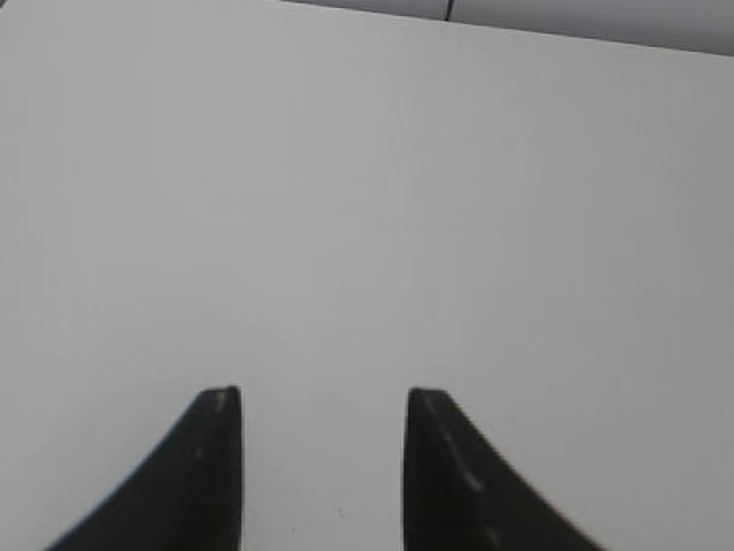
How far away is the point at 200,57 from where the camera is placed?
24.37 inches

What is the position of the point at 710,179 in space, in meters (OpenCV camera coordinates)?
(0.247, -0.070, 0.596)

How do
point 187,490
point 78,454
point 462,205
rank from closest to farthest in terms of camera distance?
point 187,490
point 78,454
point 462,205

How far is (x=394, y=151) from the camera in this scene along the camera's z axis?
0.571m

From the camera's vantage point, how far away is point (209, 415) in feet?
0.348

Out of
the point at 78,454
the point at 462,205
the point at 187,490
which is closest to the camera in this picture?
the point at 187,490

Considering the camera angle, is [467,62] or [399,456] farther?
[467,62]

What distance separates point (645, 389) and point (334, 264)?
0.188 metres

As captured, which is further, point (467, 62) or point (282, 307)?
point (467, 62)

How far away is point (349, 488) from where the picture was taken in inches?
15.36

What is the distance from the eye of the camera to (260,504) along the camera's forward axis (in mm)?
378

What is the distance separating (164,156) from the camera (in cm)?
53.3

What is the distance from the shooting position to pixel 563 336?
47.5 cm

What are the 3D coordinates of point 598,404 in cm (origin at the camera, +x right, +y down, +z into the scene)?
(12.4, 6.9, 44.6)

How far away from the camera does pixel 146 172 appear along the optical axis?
51.9cm

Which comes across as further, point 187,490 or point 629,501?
point 629,501

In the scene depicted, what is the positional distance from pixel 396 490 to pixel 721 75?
1.643 feet

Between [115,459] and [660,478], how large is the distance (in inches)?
10.62

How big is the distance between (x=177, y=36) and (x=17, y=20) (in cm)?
13.0

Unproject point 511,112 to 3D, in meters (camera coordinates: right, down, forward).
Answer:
(0.111, -0.126, 0.623)

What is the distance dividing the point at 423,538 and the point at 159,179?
448 millimetres

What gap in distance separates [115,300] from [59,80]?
0.223 meters

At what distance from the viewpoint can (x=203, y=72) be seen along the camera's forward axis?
1.988 feet
